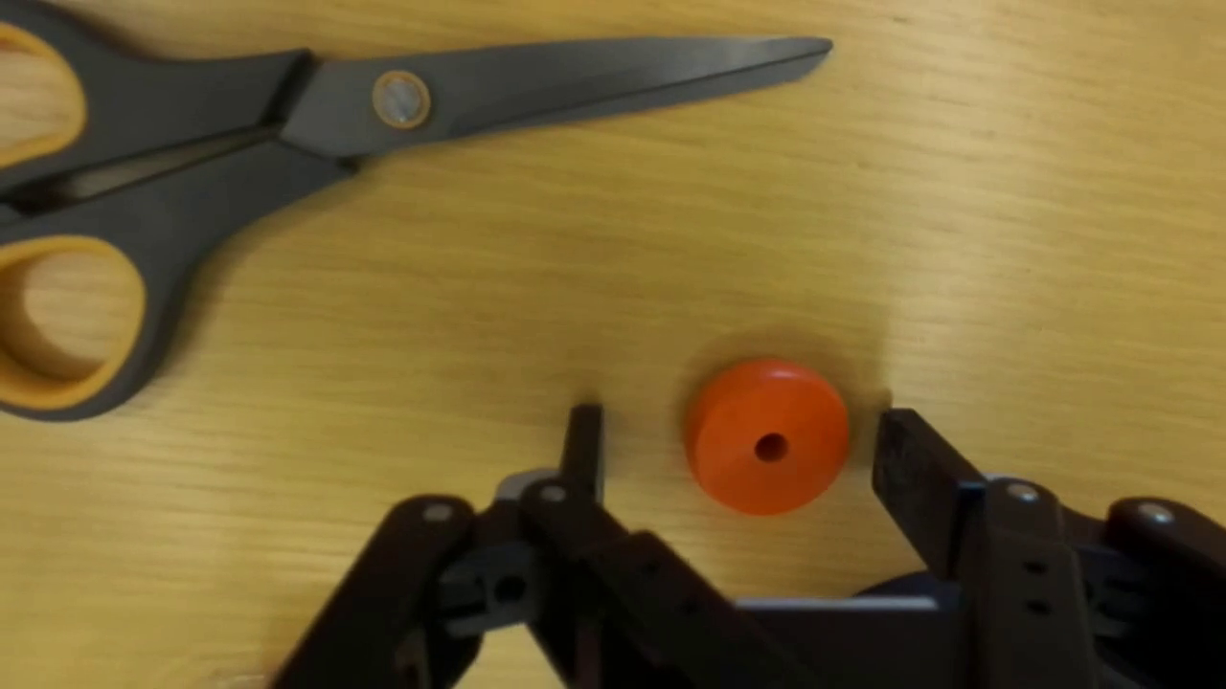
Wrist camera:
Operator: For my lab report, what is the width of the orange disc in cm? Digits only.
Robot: 3.7
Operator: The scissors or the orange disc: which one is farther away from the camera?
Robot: orange disc
